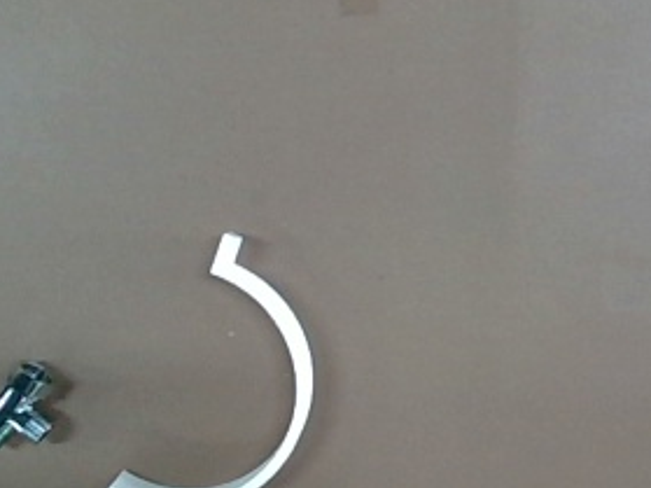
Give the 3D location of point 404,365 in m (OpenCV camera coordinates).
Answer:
(0.051, 0.077, 0.570)

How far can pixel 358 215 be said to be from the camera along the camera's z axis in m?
0.567

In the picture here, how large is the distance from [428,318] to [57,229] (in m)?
0.236

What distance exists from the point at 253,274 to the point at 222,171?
0.066 meters

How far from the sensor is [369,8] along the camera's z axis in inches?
21.98

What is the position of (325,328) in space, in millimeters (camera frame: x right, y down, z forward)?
(1, 53, 573)

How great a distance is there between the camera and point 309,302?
0.573 m

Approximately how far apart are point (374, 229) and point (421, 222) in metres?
0.029

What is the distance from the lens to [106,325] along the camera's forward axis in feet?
1.925

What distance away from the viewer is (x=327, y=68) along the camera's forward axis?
56.3 cm

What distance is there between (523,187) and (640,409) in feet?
0.530

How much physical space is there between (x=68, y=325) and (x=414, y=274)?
0.715 ft

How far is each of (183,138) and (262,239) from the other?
0.078 meters

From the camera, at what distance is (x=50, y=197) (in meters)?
0.585

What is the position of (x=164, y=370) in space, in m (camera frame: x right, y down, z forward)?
(-0.099, 0.080, 0.585)

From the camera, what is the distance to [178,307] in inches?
22.90

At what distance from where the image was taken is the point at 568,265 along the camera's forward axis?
55.6 cm

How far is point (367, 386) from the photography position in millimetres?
573
